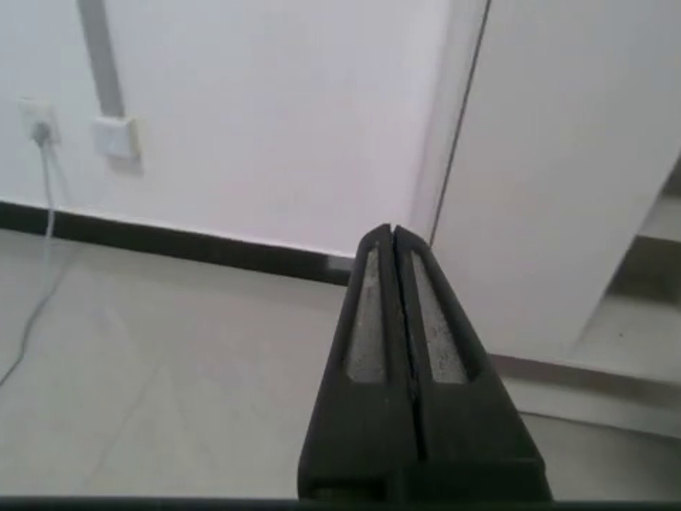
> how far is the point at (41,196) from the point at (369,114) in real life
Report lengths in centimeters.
60.6 centimeters
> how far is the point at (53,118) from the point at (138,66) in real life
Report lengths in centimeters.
18.4 centimeters
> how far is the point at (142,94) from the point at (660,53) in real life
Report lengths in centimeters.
66.5 centimeters
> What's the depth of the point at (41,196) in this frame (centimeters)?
83.1 centimeters
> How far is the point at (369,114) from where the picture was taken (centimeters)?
67.9 centimeters
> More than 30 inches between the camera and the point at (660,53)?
No
